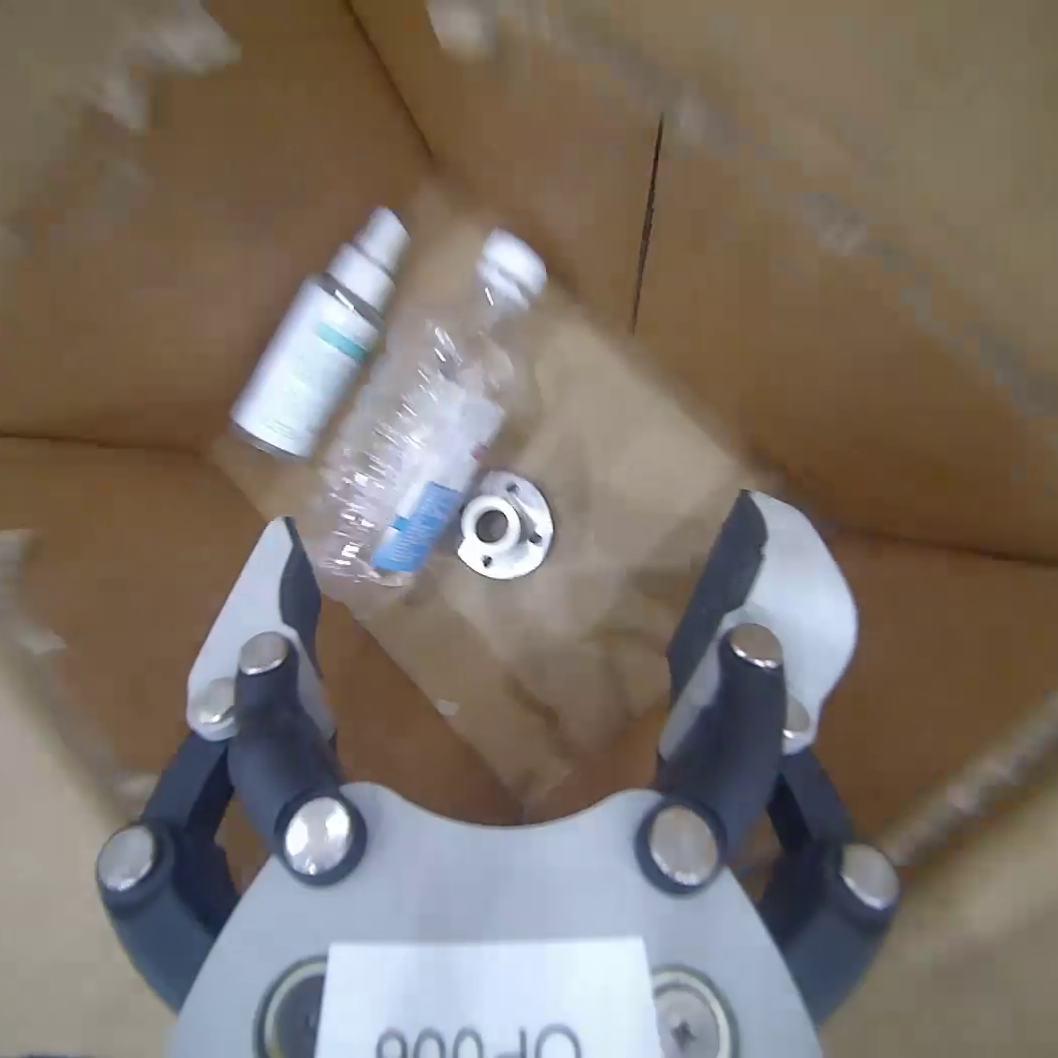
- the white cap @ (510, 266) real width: 0.7 inches
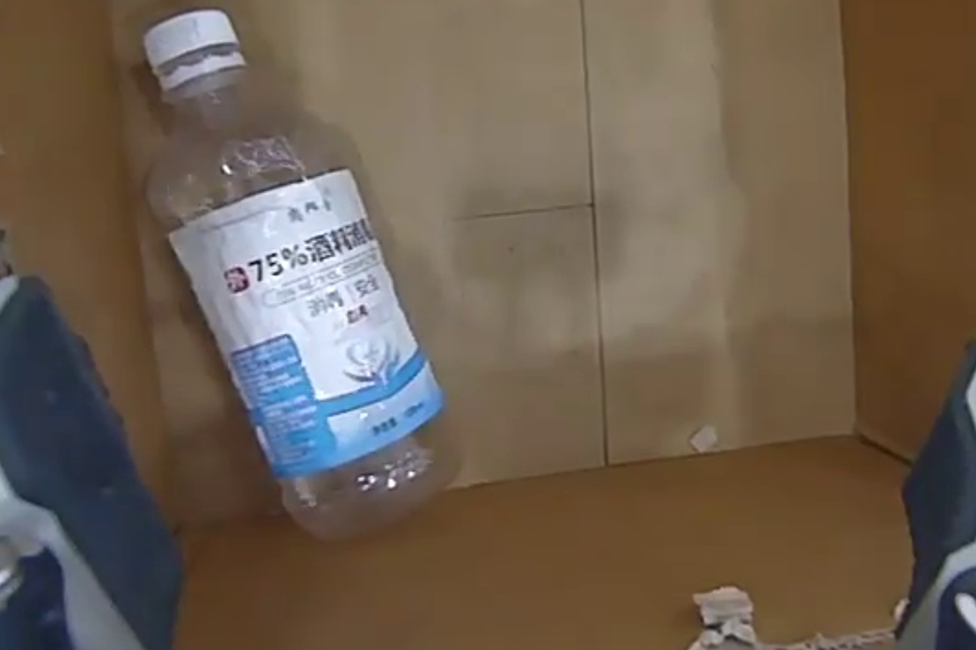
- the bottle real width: 2.4 inches
